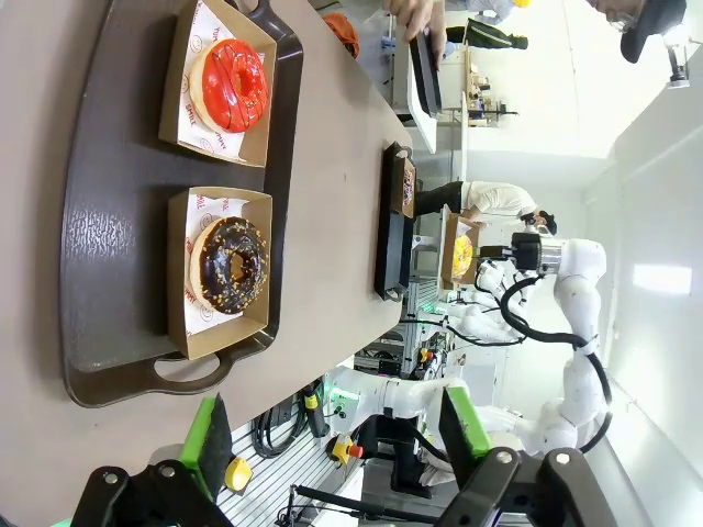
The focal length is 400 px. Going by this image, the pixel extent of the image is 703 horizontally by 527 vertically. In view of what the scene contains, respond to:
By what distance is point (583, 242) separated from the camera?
2.766ft

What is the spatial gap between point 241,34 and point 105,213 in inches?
8.94

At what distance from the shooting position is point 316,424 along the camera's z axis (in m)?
0.965

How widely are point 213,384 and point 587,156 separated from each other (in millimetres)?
4290

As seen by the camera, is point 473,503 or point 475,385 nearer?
point 473,503

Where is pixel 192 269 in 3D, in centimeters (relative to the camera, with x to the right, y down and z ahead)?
(-13.3, 0.1, 31.8)

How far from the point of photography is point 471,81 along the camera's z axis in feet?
13.369

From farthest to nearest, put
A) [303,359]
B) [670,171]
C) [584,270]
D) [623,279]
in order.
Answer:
[623,279] > [670,171] > [584,270] > [303,359]

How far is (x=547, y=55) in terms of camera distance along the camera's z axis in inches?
155.29

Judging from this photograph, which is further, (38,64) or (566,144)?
(566,144)

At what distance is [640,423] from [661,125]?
2.205m

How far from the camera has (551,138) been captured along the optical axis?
3741mm

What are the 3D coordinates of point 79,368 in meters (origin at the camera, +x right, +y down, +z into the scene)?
(-0.199, 0.073, 0.239)

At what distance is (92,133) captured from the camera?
0.232 metres

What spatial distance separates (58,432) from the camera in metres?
0.218

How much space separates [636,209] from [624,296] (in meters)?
0.774

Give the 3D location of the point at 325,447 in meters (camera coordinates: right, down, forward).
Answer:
(-0.075, 0.539, 1.118)

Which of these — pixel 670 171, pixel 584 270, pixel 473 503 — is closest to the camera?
pixel 473 503

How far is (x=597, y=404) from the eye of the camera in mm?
806

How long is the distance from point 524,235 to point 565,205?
12.403ft

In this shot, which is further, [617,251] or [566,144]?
[566,144]

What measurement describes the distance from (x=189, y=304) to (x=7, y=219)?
0.177 meters

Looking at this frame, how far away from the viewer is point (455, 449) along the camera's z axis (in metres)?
0.114
